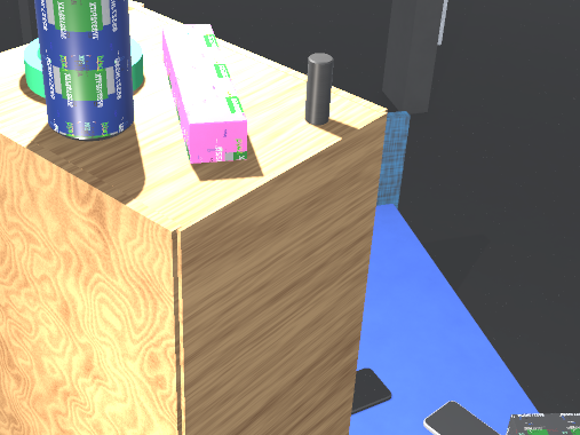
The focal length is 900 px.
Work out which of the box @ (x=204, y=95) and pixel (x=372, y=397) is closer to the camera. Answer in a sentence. The box @ (x=204, y=95) is in front.
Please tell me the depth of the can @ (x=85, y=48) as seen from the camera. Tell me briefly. Around 656 mm.
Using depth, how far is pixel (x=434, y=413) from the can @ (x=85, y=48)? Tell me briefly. 881 mm or so.
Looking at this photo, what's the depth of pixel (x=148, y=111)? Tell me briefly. Approximately 747 mm.
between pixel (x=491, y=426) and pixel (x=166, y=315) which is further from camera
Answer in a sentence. The more distant is pixel (x=491, y=426).
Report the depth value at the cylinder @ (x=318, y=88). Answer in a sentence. It's roughly 723 mm from the lens.
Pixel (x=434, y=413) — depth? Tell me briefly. Roughly 1344 mm from the viewpoint.
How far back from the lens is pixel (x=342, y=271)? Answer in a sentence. It's roughly 823 mm from the lens.
